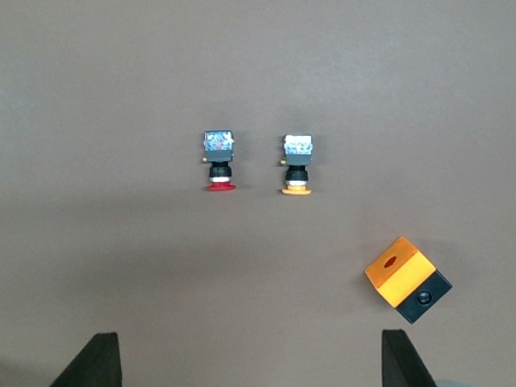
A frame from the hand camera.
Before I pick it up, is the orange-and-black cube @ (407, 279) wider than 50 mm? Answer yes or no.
yes
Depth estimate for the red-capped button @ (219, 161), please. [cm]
56.8 cm
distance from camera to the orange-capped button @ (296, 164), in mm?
572 mm
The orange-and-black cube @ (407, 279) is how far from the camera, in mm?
544 mm
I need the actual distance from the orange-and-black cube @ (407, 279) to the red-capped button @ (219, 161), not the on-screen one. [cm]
27.5 cm
